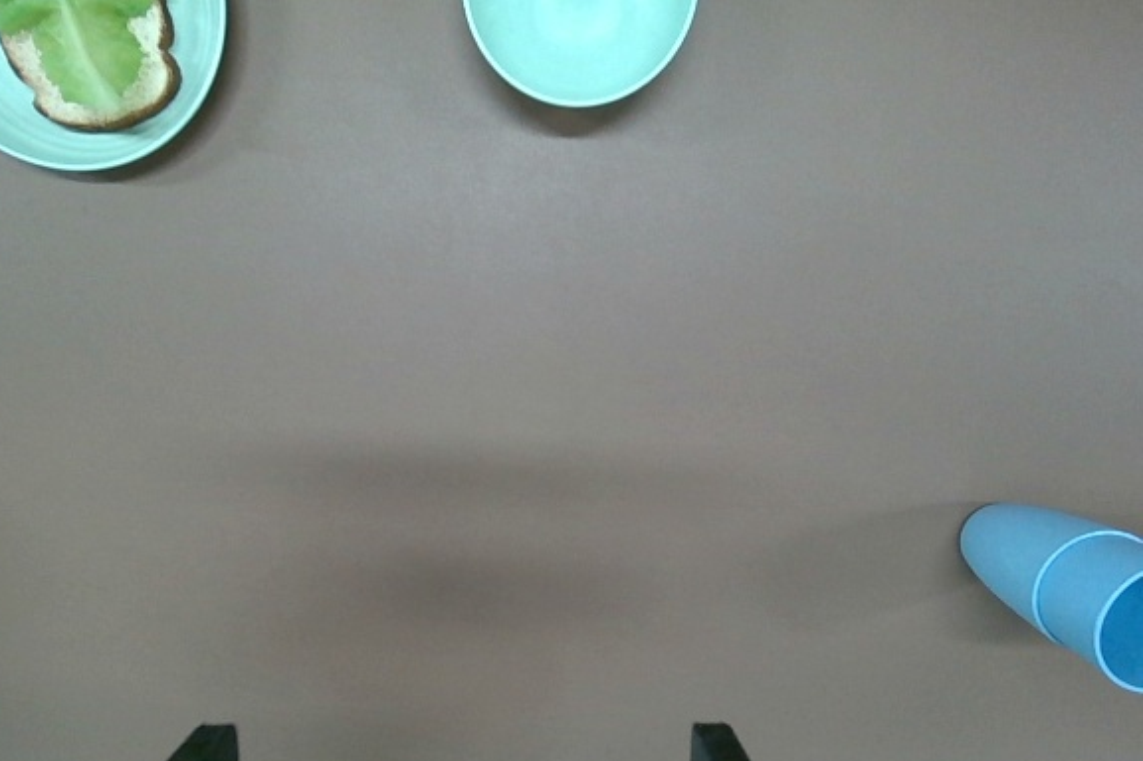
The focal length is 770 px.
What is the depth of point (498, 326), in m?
0.529
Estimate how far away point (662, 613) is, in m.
0.573
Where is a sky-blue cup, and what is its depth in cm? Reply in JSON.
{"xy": [1060, 569], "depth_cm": 45.0}
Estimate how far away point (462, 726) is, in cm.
59.2
